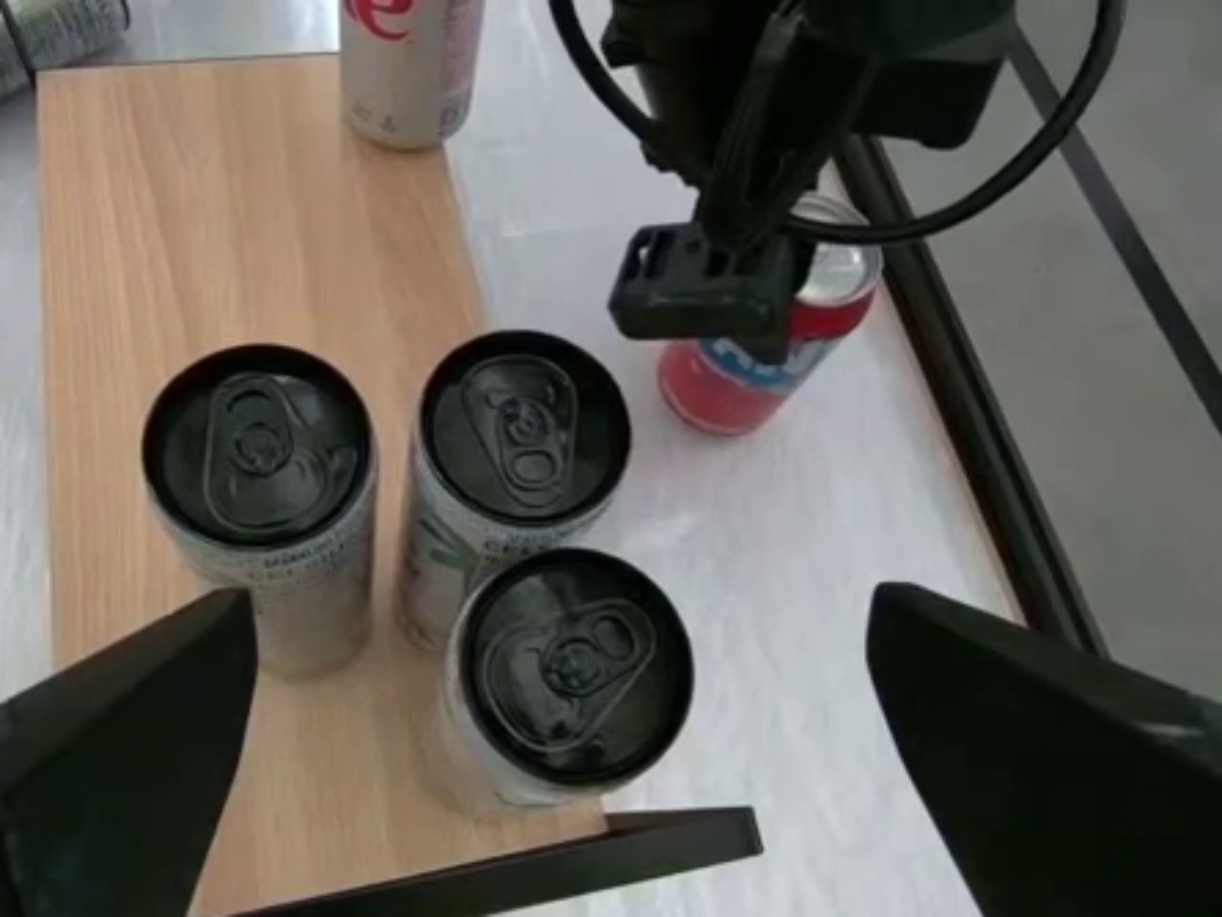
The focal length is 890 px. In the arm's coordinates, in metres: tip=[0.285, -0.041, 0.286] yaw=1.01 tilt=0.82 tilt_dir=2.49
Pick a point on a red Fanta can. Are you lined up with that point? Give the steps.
Red Fanta can: at (729, 388)
Spot straight below the gripper: (481, 773)
Error right in the image ≈ 0.125 m
Error up in the image ≈ 0.190 m
Image right, in the arm's axes = (cos(yaw), sin(yaw)) = (cos(1.01), sin(1.01)) = (0.532, 0.847)
Image up, in the arm's axes = (-sin(yaw), cos(yaw)) = (-0.847, 0.532)
Move = error right × image right + error up × image up = 0.125 × (0.532, 0.847) + 0.190 × (-0.847, 0.532) = (-0.094, 0.207) m
Goal = tip + move = (0.285, -0.041) + (-0.094, 0.207) = (0.191, 0.166) m
Distance to move = √((-0.094)² + 0.207²) = 0.227 m
Lined up (within 0.02 m)? 0.227 ≥ 0.02, so no
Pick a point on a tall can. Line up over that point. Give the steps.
Tall can: at (520, 451)
Spot straight below the gripper: (481, 773)
Error right in the image ≈ 0.008 m
Error up in the image ≈ 0.074 m
Image right, in the arm's axes = (cos(yaw), sin(yaw)) = (cos(1.01), sin(1.01)) = (0.532, 0.847)
Image up, in the arm's axes = (-sin(yaw), cos(yaw)) = (-0.847, 0.532)
Move = error right × image right + error up × image up = 0.008 × (0.532, 0.847) + 0.074 × (-0.847, 0.532) = (-0.058, 0.046) m
Goal = tip + move = (0.285, -0.041) + (-0.058, 0.046) = (0.227, 0.005) m
Distance to move = √((-0.058)² + 0.046²) = 0.074 m
Lined up already (within 0.02 m)? 0.074 ≥ 0.02, so no
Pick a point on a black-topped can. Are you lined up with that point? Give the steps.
Black-topped can: at (256, 426)
Spot straight below the gripper: (481, 773)
Error right in the image ≈ -0.056 m
Error up in the image ≈ 0.077 m
Image right, in the arm's axes = (cos(yaw), sin(yaw)) = (cos(1.01), sin(1.01)) = (0.532, 0.847)
Image up, in the arm's axes = (-sin(yaw), cos(yaw)) = (-0.847, 0.532)
Move = error right × image right + error up × image up = -0.056 × (0.532, 0.847) + 0.077 × (-0.847, 0.532) = (-0.095, -0.006) m
Goal = tip + move = (0.285, -0.041) + (-0.095, -0.006) = (0.190, -0.047) m
Distance to move = √((-0.095)² + (-0.006)²) = 0.095 m
Lined up (within 0.02 m)? 0.095 ≥ 0.02, so no
